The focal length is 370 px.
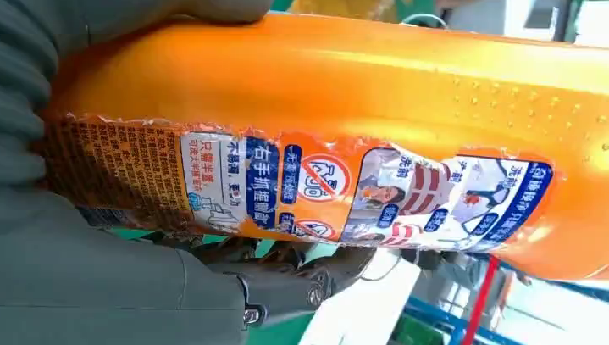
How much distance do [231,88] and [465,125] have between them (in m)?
0.063

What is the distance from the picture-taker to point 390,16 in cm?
69.4

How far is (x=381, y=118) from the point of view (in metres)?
0.099

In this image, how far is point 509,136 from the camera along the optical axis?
10.1 cm

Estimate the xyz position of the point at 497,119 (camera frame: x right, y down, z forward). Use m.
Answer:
(0.052, -0.014, 0.100)

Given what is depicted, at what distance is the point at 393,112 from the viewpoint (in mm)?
100

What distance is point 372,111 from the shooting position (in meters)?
0.099

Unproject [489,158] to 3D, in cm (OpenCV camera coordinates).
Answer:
(5.0, -0.4, 10.2)

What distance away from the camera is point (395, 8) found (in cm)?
69.7

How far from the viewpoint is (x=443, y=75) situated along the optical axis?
9.9cm

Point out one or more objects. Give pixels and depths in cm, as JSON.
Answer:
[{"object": "labelled bottle", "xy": [406, 107], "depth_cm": 10.0}]

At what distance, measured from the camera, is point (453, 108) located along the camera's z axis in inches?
3.93
